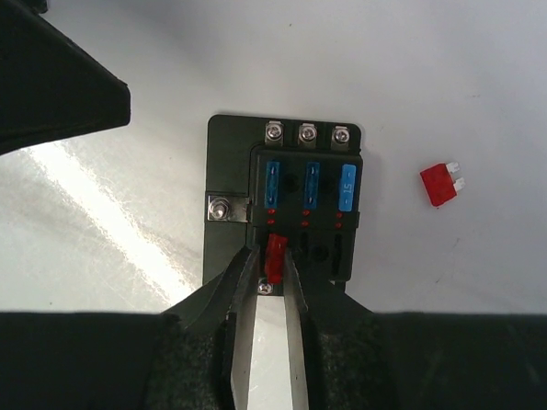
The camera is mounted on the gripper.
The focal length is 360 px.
<question>distance camera the surface at x=249, y=254
Use centimetres. Answer in JSON.</question>
<answer>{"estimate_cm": 12.7}</answer>
<question>Tell me how far into the scene the surface at x=186, y=142 sits, measured from the camera. Use centimetres. Answer in JSON.</question>
<answer>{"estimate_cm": 16.9}</answer>
<question>the camera and the surface at x=213, y=19 less than 9cm apart? Answer in JSON.</question>
<answer>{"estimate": false}</answer>
<question>Find the distance between the surface at x=363, y=254 and the camera. Use centimetres. Answer in JSON.</question>
<answer>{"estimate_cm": 18.1}</answer>
<question>Please report the distance between the lens and the surface at x=348, y=40. Use centimetres. Answer in JSON.</question>
<answer>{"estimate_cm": 16.5}</answer>
<question>the depth at the surface at x=367, y=349? Use centimetres. Answer in JSON.</question>
<answer>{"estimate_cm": 3.6}</answer>
<question>Give me the range from the camera to the surface at x=51, y=299. Use centimetres. Answer in JSON.</question>
<answer>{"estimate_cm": 17.9}</answer>
